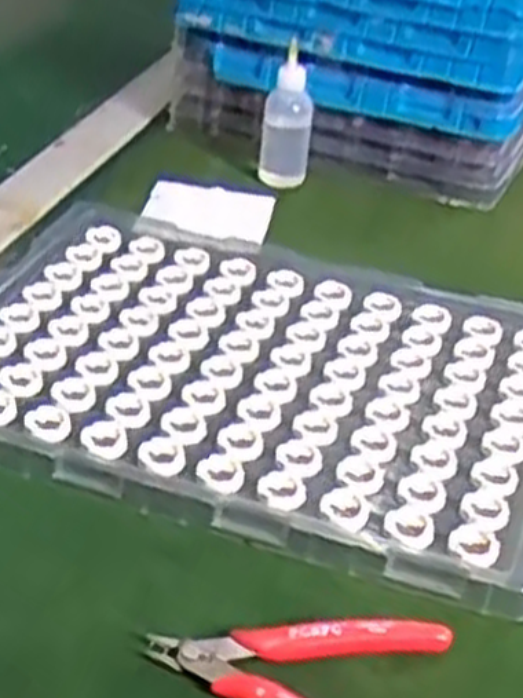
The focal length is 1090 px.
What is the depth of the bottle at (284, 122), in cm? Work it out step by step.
Endpoints: (295, 38), (279, 189)
Real size ≈ 11.3 cm
Apparent size = √((295 − 279)² + (189 − 38)²) = 152 px
Depth = focal length × real size ÷ apparent size = 1090 × 11.3 ÷ 152 = 81.0 cm
